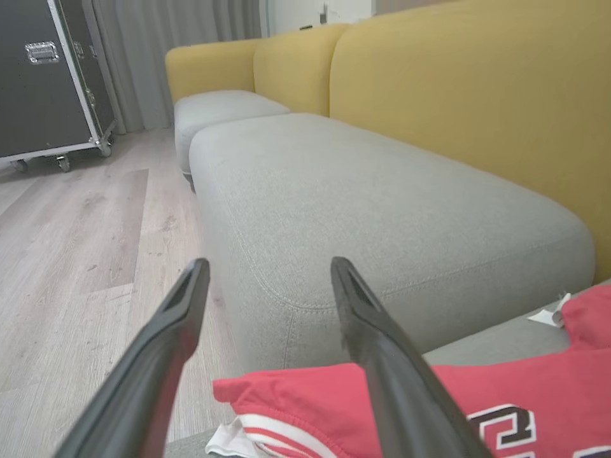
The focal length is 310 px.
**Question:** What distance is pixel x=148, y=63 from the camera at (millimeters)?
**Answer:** 2619 mm.

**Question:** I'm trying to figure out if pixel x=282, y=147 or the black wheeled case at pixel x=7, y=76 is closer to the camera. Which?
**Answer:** Pixel x=282, y=147.

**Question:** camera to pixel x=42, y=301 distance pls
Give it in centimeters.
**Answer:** 81.3 cm.

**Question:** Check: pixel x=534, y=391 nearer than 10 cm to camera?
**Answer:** No.

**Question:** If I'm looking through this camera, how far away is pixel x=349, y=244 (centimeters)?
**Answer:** 42.9 cm.

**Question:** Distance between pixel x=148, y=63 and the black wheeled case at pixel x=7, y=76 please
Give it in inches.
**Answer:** 51.2 in.

